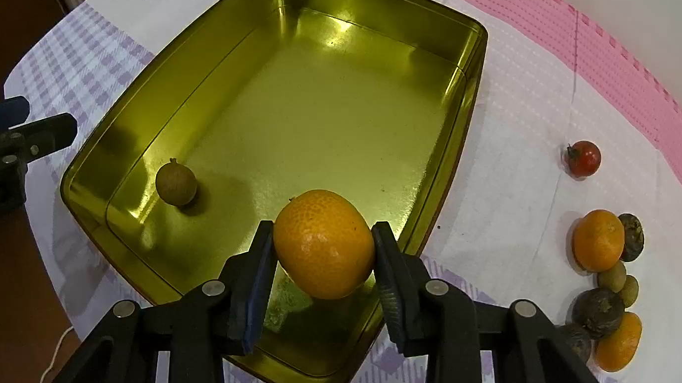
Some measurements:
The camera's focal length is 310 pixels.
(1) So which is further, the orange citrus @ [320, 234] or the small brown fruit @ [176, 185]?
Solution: The small brown fruit
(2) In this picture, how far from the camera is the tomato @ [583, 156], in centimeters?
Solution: 16.2cm
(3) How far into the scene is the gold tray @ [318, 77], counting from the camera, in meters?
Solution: 0.210m
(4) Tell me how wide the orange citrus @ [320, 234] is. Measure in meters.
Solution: 0.034m
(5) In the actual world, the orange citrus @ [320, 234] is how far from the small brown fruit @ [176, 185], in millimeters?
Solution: 98mm
